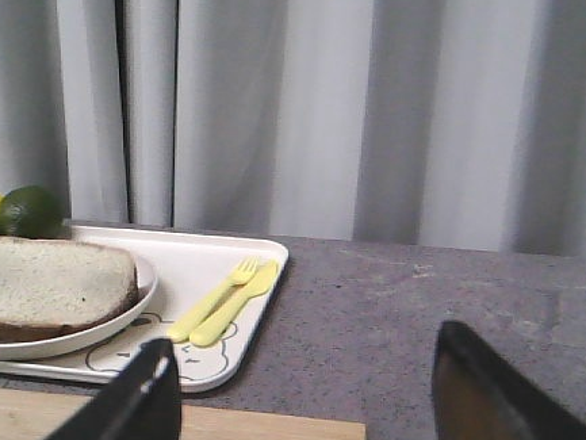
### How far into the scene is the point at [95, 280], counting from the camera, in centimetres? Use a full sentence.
The point at [95, 280] is at a depth of 56.7 cm.

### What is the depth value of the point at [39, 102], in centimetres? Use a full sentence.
Seen from the camera, the point at [39, 102] lies at a depth of 81.9 cm.

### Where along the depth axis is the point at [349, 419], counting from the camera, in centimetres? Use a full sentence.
Along the camera's viewing axis, the point at [349, 419] is 47.9 cm out.

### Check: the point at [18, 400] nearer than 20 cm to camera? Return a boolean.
False

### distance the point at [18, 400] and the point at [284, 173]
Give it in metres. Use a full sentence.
The actual distance between the point at [18, 400] and the point at [284, 173] is close to 0.435 m.

